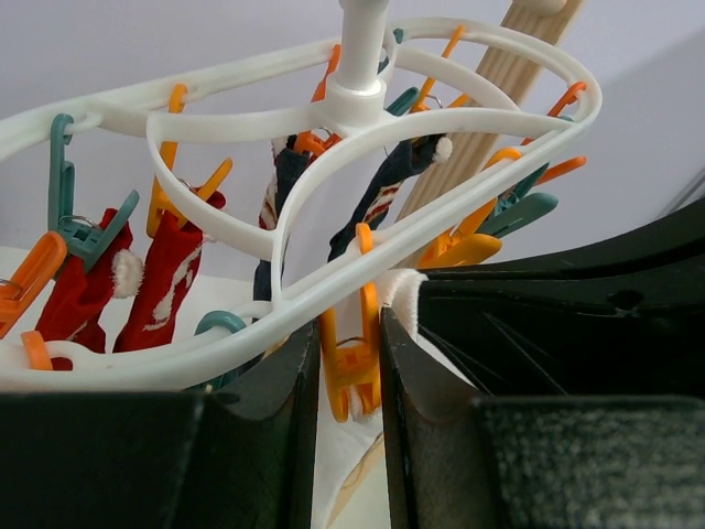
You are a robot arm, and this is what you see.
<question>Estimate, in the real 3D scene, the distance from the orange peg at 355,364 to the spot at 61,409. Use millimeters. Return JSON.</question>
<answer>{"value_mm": 109}</answer>
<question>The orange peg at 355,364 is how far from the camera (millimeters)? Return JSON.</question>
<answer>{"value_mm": 141}</answer>
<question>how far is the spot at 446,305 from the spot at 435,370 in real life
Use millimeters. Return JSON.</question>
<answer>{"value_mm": 64}</answer>
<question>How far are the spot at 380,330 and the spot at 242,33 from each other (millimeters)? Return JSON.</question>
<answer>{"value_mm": 505}</answer>
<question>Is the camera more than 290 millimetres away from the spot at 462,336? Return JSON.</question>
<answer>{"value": false}</answer>
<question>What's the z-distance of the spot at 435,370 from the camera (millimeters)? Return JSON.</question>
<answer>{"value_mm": 95}</answer>
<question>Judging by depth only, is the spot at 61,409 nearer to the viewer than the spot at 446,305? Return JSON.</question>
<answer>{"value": true}</answer>
